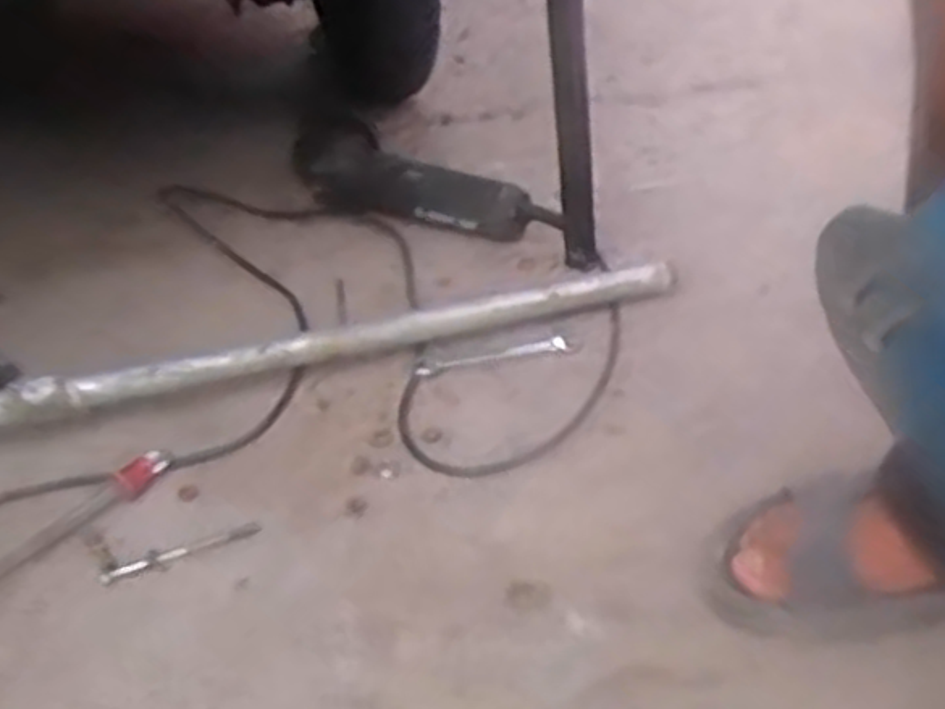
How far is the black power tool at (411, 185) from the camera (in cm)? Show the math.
Edge pixels: (306, 115), (558, 228)
Physical size across the line of sight ≈ 28.6 cm
Apparent size = √((558 - 306)² + (228 - 115)²) = 276 px
Focal length ≈ 1100 px
Distance from the camera = focal length · physical size / apparent size = 1100 · 28.6 / 276 = 114.0 cm
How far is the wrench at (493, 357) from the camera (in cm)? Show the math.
Edge pixels: (413, 370), (569, 342)
Physical size across the line of sight ≈ 13.7 cm
Apparent size = √((569 - 413)² + (370 - 342)²) = 158 px
Distance from the camera = focal length · physical size / apparent size = 1100 · 13.7 / 158 = 95.4 cm
